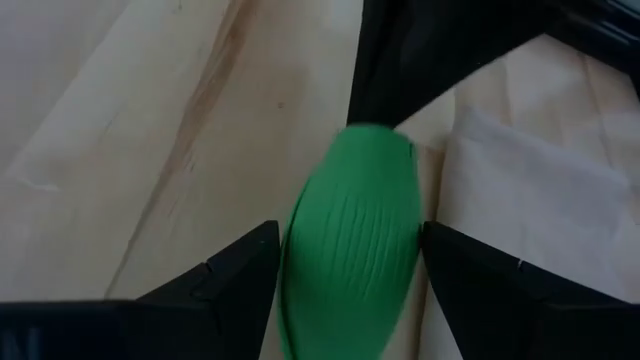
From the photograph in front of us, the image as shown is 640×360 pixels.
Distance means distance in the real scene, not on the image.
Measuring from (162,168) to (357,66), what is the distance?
0.09 m

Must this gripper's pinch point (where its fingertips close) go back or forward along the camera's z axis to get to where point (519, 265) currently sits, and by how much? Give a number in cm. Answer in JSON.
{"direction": "back", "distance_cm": 3.7}

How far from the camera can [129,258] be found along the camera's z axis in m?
0.11

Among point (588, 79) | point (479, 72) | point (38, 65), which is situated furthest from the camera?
point (588, 79)

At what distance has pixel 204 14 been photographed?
0.17 m

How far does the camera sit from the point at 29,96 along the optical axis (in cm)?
12.5

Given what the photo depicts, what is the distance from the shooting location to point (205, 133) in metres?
0.14

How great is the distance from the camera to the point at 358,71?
0.12 meters

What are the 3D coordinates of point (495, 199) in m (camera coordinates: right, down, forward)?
(0.090, 0.008, 0.167)

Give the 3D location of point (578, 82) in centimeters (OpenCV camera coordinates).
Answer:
(21.6, -8.5, 27.0)

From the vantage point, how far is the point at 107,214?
117 millimetres

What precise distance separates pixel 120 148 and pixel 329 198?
89 mm

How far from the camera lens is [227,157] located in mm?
141

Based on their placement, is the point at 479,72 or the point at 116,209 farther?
the point at 479,72

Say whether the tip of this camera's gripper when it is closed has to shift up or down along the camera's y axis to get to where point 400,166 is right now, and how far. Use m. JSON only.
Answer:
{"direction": "up", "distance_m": 0.025}

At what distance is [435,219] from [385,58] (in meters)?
0.09

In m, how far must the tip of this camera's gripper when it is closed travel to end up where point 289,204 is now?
0.04

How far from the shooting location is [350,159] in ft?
0.35

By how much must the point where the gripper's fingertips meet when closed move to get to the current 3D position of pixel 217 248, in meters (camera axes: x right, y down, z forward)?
(-0.051, 0.006, 0.015)

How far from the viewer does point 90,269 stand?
4.30 inches

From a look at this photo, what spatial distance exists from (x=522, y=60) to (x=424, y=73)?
0.696 ft

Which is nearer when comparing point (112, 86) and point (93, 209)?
point (93, 209)

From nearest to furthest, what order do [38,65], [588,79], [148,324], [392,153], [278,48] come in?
1. [148,324]
2. [392,153]
3. [38,65]
4. [278,48]
5. [588,79]

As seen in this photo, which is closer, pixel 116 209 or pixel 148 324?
pixel 148 324

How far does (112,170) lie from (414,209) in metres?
0.11

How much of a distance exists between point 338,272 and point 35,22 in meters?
0.17

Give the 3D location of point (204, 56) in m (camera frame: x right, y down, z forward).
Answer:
(-0.058, -0.063, 0.159)
